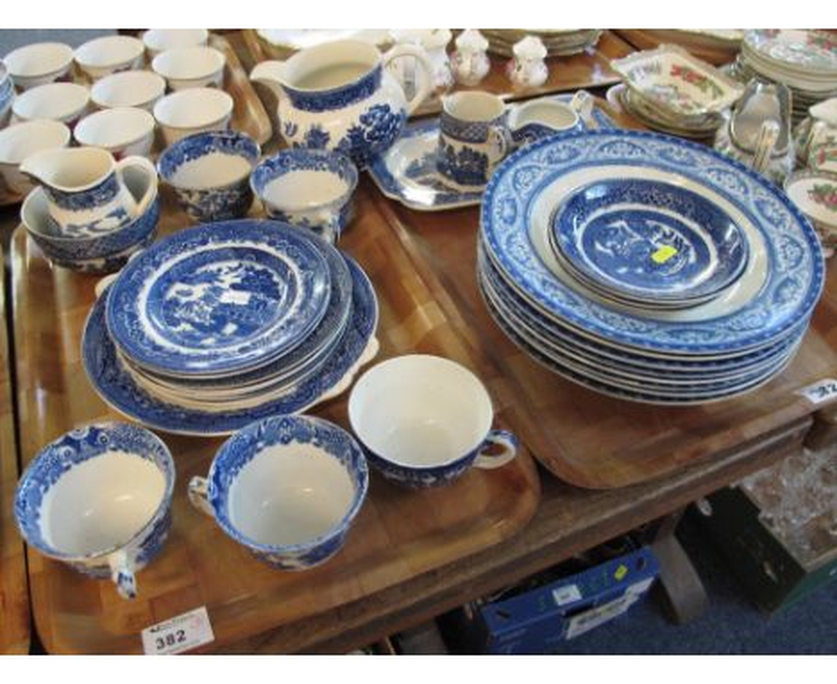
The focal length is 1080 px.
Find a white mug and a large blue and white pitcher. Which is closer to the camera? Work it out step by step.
White mug: at (426, 421), depth ~ 79.2 cm
Large blue and white pitcher: at (344, 97), depth ~ 91.5 cm
Compare the depths: 79.2 < 91.5
Closer to the camera: white mug
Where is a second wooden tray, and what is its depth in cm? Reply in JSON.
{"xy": [199, 541], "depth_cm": 71.9}
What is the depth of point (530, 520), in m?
0.74
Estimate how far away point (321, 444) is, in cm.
73.0
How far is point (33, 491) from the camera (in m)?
0.70
